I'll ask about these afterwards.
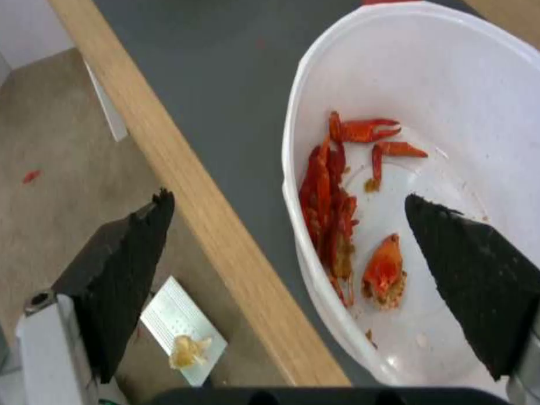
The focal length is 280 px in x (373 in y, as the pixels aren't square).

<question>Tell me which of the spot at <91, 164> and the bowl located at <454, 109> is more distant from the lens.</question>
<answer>The spot at <91, 164></answer>
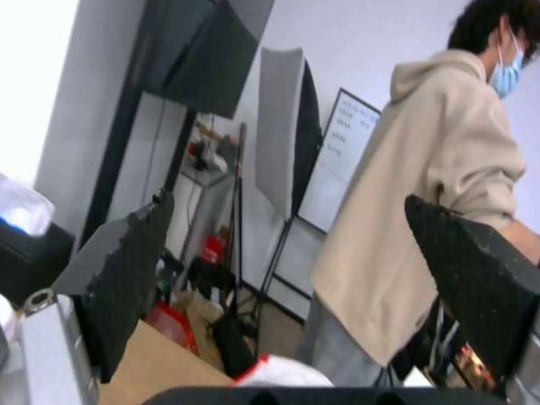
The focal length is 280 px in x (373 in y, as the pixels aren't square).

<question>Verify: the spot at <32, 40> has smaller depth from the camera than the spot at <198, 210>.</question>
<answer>Yes</answer>
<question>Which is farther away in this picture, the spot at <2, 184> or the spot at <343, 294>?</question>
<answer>The spot at <343, 294></answer>
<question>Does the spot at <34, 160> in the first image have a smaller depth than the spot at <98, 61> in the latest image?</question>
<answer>No</answer>
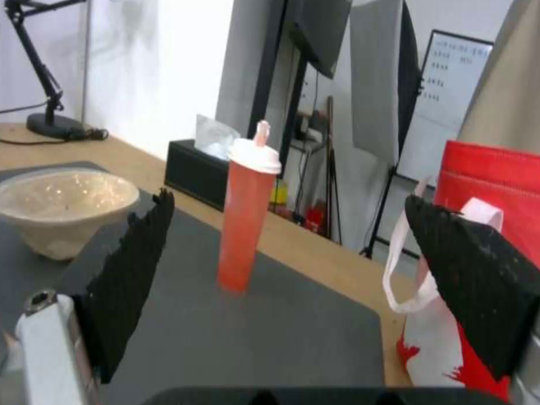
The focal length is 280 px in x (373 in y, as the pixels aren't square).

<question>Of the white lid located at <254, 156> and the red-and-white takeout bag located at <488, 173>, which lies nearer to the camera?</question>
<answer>The red-and-white takeout bag</answer>
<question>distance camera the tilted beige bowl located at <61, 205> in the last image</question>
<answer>464 mm</answer>
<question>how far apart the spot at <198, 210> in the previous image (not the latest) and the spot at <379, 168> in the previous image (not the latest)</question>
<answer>1217 mm</answer>
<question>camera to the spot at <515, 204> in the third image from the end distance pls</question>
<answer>236 mm</answer>
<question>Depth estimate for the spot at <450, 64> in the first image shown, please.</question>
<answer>239 mm</answer>
